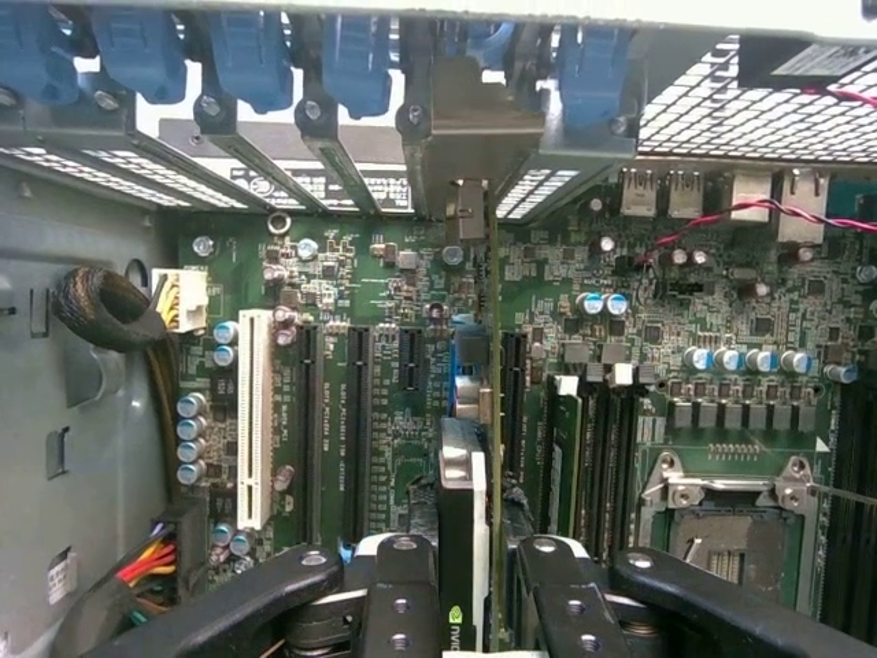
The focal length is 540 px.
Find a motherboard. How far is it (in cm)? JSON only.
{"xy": [674, 376], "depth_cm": 22.2}
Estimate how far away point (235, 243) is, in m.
0.216
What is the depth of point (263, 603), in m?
0.086
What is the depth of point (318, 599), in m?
0.093
